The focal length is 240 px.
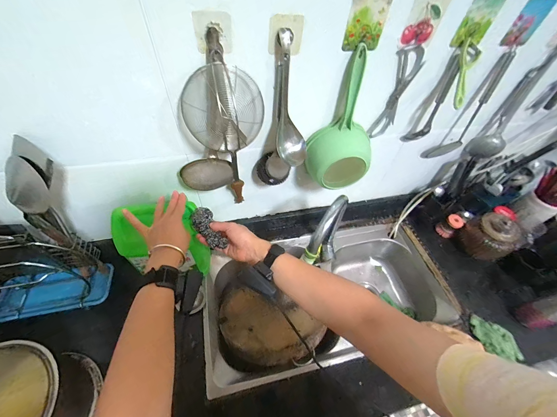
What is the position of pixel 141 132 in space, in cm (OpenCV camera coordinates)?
(-28.4, -15.7, 50.0)

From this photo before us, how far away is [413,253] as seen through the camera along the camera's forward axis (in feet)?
2.810

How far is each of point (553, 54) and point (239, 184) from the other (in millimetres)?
821

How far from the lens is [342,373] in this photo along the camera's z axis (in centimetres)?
60.0

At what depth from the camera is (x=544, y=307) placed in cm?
63.0

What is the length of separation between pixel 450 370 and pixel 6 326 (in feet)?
3.195

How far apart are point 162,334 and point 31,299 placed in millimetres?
583

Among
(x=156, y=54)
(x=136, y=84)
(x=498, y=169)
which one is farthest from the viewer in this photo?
(x=498, y=169)

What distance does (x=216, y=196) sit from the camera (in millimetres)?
729

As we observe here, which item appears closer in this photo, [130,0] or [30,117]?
[130,0]

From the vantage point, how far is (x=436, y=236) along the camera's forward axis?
89.6 centimetres

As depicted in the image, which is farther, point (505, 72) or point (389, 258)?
point (389, 258)

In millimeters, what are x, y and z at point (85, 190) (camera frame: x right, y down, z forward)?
(-456, -43, 569)

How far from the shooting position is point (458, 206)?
3.160 ft

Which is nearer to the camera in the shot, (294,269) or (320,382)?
(294,269)

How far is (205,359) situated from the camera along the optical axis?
0.613 metres

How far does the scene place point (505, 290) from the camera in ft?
2.649

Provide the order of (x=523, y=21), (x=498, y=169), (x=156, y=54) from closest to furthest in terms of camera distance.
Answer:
(x=156, y=54), (x=523, y=21), (x=498, y=169)

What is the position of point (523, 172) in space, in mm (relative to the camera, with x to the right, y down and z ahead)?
(834, -122, 820)

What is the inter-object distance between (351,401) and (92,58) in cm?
87.1

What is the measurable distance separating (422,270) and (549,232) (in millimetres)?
412

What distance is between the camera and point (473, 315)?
707mm

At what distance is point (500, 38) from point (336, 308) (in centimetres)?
66.9
